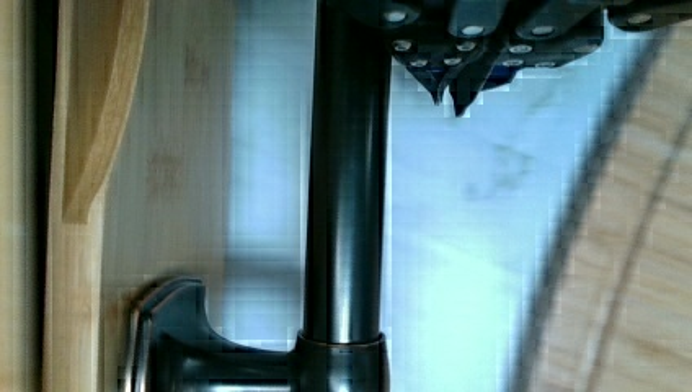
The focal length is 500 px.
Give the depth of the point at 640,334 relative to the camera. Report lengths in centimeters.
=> 20.0 cm
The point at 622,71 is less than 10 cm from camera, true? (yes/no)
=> no
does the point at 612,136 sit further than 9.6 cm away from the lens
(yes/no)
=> yes
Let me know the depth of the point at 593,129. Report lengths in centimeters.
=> 21.1 cm
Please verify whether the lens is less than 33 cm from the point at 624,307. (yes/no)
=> yes
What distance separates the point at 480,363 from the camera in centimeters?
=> 21.0 cm
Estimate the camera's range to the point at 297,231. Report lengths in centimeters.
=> 21.2 cm
